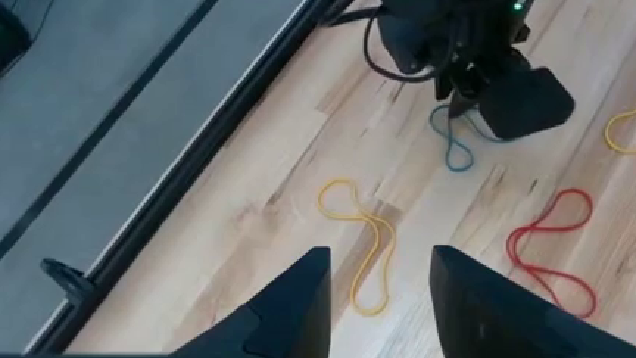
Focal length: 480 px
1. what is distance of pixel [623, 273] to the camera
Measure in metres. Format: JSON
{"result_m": 0.339}
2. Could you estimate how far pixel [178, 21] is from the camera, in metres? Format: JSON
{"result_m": 2.211}
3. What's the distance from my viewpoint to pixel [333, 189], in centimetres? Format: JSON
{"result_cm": 46.0}
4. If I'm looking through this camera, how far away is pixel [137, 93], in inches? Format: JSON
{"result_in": 81.8}
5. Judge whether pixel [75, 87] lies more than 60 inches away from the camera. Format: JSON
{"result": true}
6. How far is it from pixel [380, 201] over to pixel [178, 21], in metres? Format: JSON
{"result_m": 2.041}
